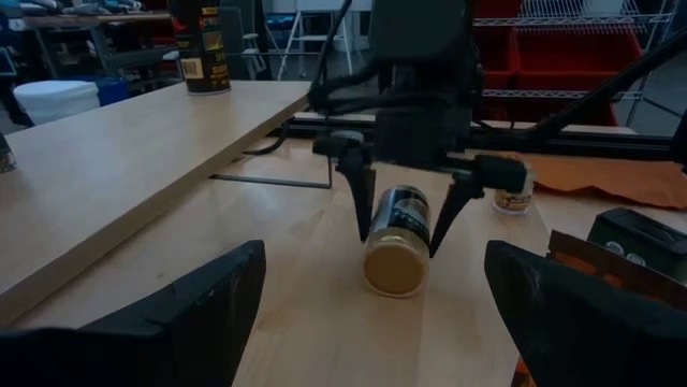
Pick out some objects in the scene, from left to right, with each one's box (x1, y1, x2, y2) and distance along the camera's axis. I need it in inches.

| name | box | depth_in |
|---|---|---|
| white bucket | [13, 81, 100, 125] | 79.0 |
| black canister | [169, 0, 231, 95] | 14.2 |
| white step ladder | [277, 11, 353, 81] | 165.3 |
| red plastic bin | [515, 32, 642, 90] | 70.8 |
| brown cloth | [523, 155, 687, 210] | 18.8 |
| black box | [587, 207, 687, 285] | 9.6 |

